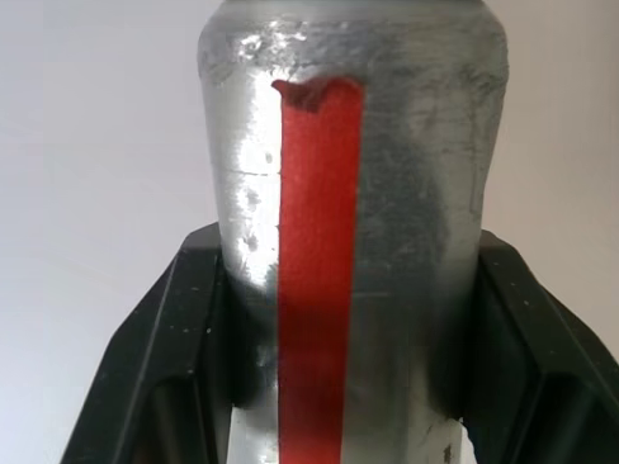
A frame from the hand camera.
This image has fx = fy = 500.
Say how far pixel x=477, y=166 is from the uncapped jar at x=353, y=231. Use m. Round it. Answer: Roughly 0.02 meters.
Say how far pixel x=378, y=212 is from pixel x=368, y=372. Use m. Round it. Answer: Roughly 0.02 meters.
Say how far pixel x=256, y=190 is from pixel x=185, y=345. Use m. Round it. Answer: Roughly 0.02 meters.
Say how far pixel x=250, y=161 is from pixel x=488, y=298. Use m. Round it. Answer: Roughly 0.04 meters.
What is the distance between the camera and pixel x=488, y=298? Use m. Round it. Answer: Roughly 0.07 meters.
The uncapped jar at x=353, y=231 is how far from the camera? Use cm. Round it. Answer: Roughly 6 centimeters.
